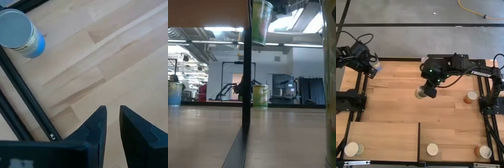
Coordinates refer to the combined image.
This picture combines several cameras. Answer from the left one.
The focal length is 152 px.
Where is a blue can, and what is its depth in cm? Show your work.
Pixel: (17, 31)
Opposite edges: (11, 48), (27, 16)
Size in pixels = √((27 - 11)² + (48 - 16)²) = 36 px
Actual size ≈ 6.3 cm
Distance = focal length × actual size / size in pixels = 152 × 6.3 / 36 = 26.6 cm
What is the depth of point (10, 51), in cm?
35.0
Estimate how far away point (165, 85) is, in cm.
39.3
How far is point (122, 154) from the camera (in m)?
0.380
